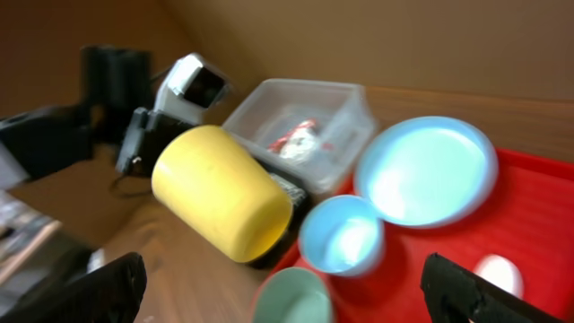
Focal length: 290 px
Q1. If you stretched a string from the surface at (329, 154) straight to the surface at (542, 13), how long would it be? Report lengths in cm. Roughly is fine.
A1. 32

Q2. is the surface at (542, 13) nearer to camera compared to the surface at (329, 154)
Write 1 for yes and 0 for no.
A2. 1

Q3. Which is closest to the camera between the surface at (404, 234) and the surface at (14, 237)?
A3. surface at (404, 234)

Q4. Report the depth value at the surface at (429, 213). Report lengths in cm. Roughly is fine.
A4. 40

